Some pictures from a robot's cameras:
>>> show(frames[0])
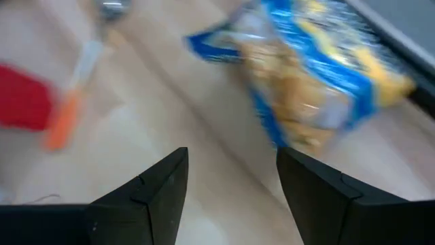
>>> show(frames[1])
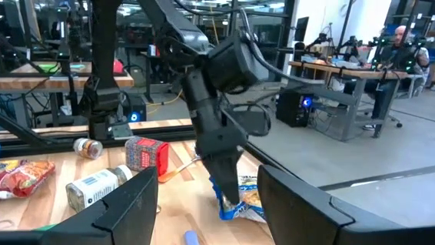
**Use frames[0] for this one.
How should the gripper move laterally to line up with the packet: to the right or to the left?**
right

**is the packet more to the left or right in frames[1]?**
left

